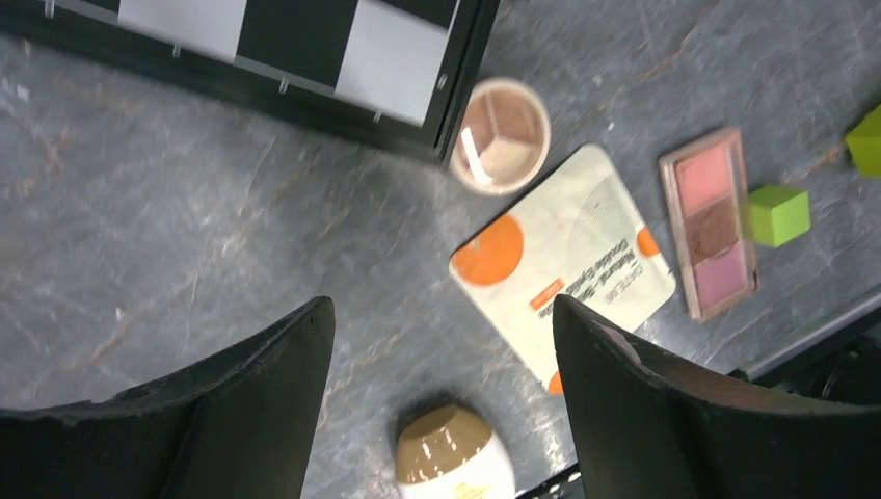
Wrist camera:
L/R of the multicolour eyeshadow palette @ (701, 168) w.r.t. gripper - Right
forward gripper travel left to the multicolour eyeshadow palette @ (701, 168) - 102 millimetres
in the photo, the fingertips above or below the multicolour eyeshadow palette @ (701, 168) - Below
